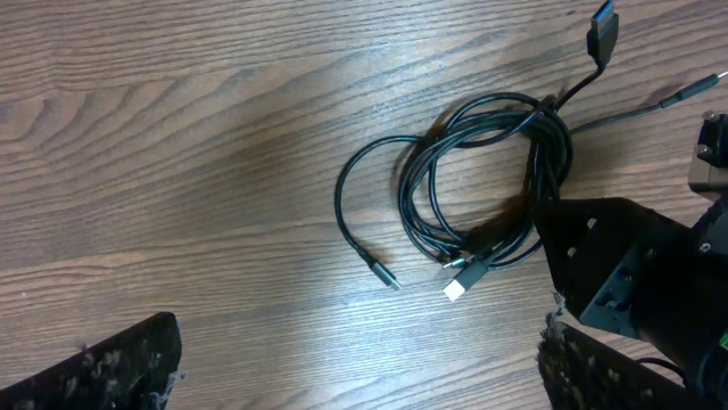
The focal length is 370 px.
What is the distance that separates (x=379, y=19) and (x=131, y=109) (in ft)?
0.632

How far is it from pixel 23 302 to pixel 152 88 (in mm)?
212

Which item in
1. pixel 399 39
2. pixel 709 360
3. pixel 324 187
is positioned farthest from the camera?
pixel 324 187

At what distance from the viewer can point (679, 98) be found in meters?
0.293

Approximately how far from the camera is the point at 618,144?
30.2 cm

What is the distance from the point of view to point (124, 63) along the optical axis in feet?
0.857

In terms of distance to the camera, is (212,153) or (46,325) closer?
(212,153)

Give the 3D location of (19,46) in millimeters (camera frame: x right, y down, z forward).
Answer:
(-239, -110, 254)

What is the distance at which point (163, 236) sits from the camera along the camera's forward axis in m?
0.296

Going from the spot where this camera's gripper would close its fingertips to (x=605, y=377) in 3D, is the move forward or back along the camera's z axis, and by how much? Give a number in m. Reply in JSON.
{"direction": "back", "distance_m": 0.024}

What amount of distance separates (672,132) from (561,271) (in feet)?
0.613

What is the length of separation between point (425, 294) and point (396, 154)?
0.416 ft

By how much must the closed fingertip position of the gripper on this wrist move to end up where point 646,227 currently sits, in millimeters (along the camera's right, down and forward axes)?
(137, -23, 82)

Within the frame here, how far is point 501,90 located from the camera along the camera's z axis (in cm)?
28.4

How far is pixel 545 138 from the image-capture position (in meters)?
0.289

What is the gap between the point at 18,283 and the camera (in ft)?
0.978

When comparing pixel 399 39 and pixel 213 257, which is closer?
pixel 399 39

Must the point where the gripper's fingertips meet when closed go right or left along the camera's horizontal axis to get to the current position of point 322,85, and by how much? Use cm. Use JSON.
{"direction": "left", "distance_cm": 3.1}

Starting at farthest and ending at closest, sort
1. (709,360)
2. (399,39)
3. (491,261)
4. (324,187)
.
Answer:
(491,261) → (324,187) → (399,39) → (709,360)

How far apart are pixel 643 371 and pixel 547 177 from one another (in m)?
0.255

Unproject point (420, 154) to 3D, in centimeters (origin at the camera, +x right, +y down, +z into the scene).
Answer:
(4.3, -4.0, 28.7)

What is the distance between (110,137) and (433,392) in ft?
1.163

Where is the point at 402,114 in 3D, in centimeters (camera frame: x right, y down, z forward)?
(2.8, -7.0, 28.4)

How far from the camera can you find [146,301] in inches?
12.18

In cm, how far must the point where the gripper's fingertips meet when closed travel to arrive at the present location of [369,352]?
26.3

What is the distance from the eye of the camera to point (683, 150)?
0.308m

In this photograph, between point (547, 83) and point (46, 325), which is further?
point (46, 325)
